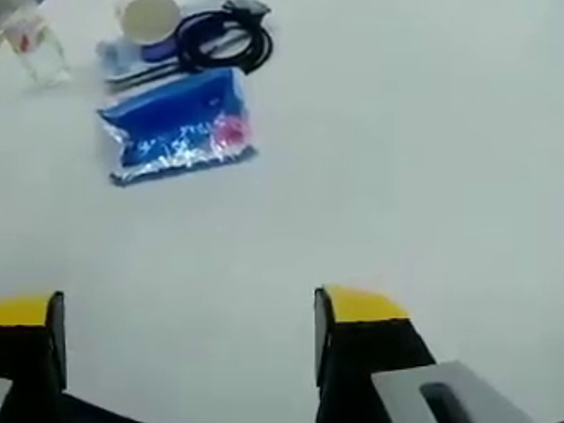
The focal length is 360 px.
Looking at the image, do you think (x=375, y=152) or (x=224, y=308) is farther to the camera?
(x=375, y=152)

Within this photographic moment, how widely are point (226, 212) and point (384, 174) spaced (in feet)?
0.410

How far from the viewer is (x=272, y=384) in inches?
8.09

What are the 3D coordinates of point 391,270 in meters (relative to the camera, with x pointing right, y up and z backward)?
(0.074, -0.041, -0.236)

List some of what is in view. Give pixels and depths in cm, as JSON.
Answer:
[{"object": "tissue pack", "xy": [174, 124], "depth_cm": 30.4}]

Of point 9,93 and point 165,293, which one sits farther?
point 9,93

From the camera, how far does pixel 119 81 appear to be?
0.360 m

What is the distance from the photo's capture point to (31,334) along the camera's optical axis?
0.233 feet

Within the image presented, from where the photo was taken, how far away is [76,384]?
20.6cm

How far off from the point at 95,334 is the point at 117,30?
1.474 ft

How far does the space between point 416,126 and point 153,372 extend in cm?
27.5

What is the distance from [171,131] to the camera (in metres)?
0.304

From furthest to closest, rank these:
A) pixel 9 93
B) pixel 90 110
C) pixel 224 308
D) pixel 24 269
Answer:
pixel 9 93 > pixel 90 110 > pixel 24 269 > pixel 224 308

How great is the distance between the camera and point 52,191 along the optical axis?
0.301 metres

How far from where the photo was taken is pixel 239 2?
0.399m

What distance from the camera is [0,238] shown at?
275 millimetres

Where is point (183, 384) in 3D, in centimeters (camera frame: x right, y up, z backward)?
(-5.5, -11.2, -20.8)

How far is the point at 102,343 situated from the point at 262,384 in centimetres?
11.4
